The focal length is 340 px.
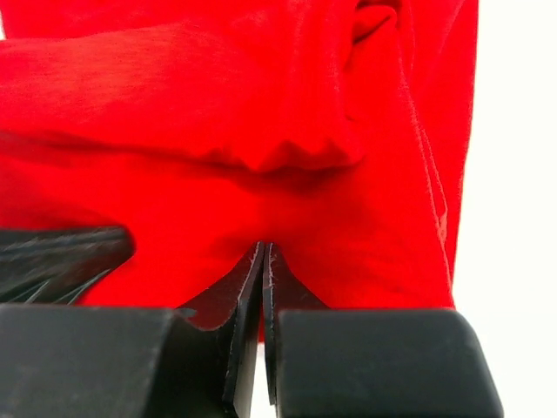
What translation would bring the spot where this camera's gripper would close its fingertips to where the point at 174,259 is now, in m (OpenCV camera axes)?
(-0.043, 0.004, 0.010)

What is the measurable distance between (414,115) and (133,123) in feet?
0.358

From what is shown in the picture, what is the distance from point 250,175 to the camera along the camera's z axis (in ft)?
0.490

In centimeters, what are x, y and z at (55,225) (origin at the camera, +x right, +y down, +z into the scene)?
(-11.6, 0.6, 17.5)

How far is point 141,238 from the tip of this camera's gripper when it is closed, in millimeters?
63

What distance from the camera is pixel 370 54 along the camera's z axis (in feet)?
0.439

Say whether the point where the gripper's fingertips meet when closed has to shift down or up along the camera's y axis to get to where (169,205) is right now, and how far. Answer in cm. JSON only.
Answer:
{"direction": "up", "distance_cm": 2.1}

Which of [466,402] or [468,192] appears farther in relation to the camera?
[468,192]

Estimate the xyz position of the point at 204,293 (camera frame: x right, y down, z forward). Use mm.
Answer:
(-20, 21, 89)

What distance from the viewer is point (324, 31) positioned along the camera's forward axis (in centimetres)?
12.9

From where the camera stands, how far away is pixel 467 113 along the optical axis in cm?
13.5

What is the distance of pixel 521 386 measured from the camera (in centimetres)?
15.3

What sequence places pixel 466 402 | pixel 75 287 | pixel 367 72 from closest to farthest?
pixel 466 402, pixel 367 72, pixel 75 287

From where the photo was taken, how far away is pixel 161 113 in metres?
0.134

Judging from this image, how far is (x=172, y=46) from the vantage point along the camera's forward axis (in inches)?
5.32

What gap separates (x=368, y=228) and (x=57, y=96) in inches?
5.49

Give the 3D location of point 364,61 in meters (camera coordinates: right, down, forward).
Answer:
(0.034, -0.061, 0.134)

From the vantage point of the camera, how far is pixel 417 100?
0.450ft

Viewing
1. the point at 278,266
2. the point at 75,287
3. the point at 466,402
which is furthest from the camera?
the point at 75,287

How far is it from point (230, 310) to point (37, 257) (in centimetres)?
10.6

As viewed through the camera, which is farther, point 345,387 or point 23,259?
point 23,259

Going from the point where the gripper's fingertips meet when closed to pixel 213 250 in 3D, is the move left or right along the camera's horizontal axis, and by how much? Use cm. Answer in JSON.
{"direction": "left", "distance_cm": 2.3}

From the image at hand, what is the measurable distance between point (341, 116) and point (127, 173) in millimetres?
104

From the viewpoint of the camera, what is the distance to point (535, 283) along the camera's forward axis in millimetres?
146

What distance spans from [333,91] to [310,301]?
0.079 meters

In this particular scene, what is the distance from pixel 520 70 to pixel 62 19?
0.670 ft

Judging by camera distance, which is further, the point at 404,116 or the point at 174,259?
the point at 174,259
